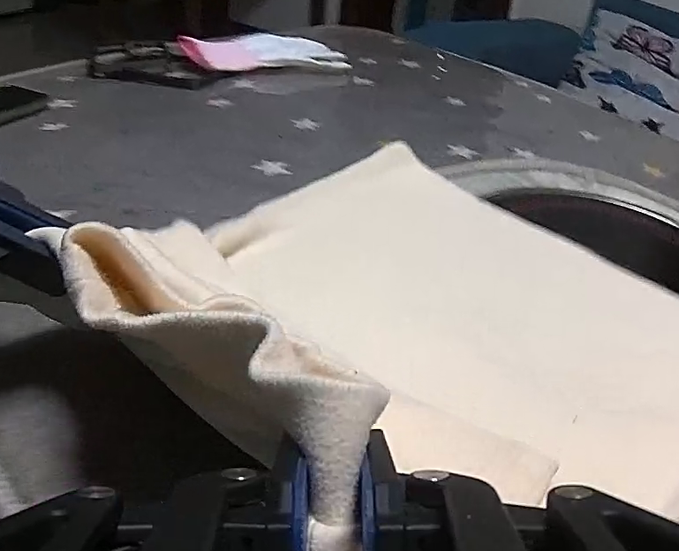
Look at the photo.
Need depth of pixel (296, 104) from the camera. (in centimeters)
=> About 58.2 cm.
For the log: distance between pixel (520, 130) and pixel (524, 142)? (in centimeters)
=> It's about 3.6 cm.
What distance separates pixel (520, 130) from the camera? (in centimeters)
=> That's 59.4 cm.
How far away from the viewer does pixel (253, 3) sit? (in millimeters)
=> Depth: 3158 mm.
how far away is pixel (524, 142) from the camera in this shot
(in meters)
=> Around 0.563 m.
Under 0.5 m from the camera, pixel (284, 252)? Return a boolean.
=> True
